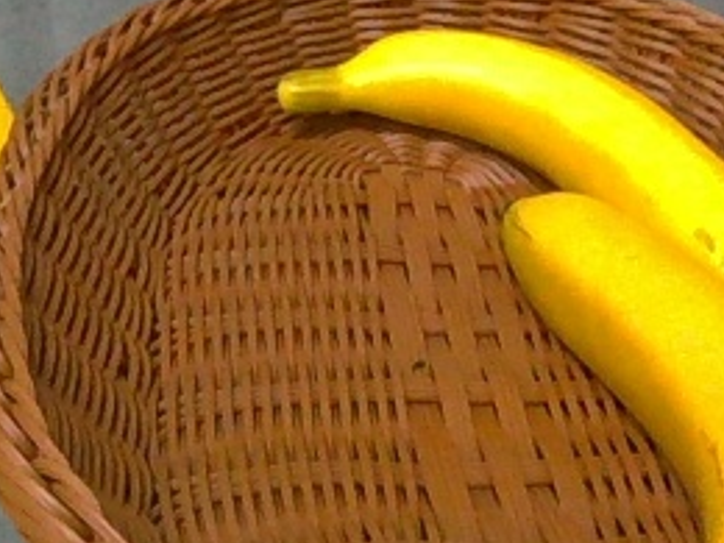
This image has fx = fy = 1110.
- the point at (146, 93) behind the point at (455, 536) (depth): 94 millimetres
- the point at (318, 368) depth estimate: 323 millimetres
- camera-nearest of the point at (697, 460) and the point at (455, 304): the point at (697, 460)
